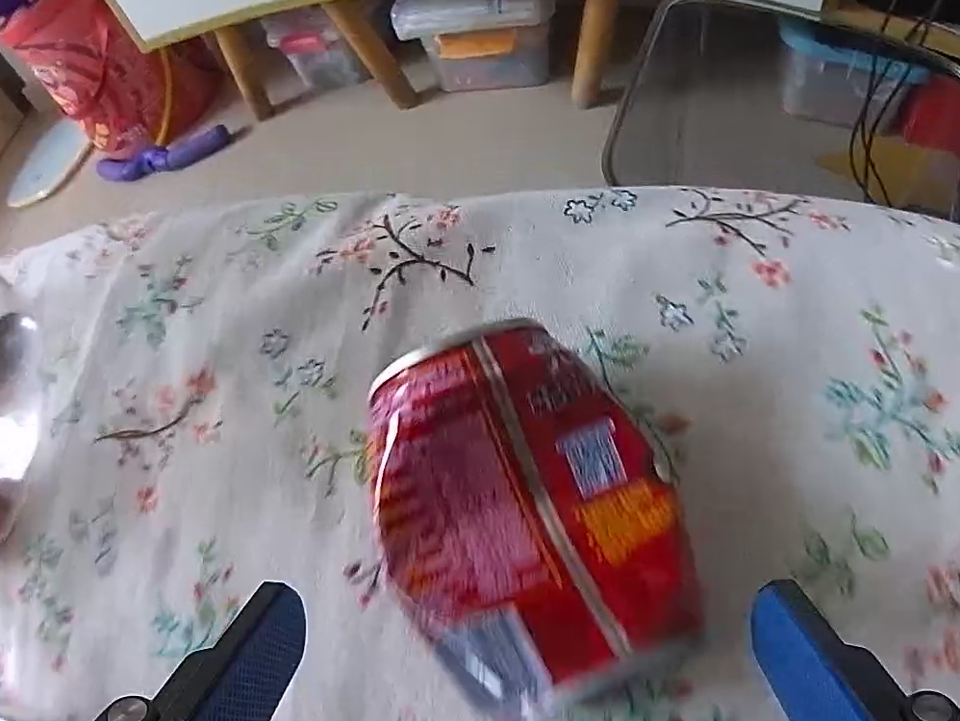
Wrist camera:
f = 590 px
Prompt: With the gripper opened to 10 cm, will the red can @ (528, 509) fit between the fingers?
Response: yes

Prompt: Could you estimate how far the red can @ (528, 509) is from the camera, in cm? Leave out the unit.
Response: 11.8

